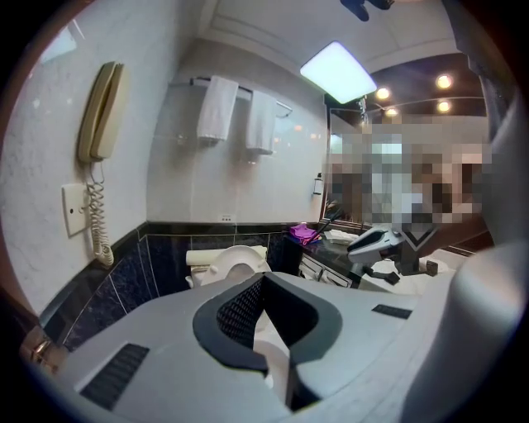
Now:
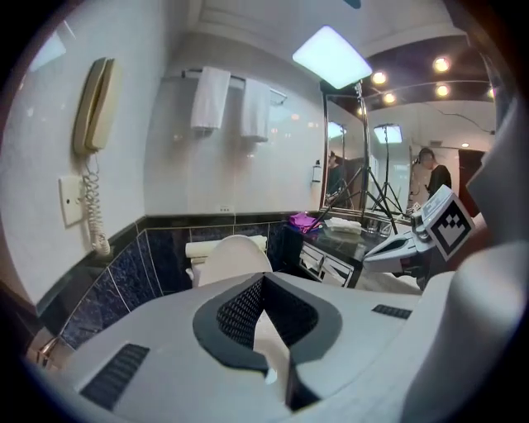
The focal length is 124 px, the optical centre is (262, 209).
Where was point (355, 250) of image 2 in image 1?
[353, 264]
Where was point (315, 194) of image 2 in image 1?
[315, 206]
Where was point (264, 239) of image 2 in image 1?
[264, 249]
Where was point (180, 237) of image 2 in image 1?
[181, 244]
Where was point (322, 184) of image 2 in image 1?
[323, 197]
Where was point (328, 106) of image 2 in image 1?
[331, 120]
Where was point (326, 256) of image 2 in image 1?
[325, 269]
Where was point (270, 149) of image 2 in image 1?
[274, 161]
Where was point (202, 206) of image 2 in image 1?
[205, 215]
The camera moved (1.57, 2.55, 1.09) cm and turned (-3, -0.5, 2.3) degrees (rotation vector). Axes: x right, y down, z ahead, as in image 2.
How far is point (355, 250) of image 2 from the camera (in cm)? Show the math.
Same point in image 1: (353, 264)
Lens distortion: too large to triangulate
Depth by eye ≈ 49.6 cm
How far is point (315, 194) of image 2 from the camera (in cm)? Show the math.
Same point in image 1: (315, 206)
Lens distortion: small
Without the rotation = (315, 206) rotated by (3, 0.5, -2.3) degrees = (316, 197)
Parallax in y = 197 − 194 = 3 px, too small to triangulate
Depth by eye ≈ 94.2 cm
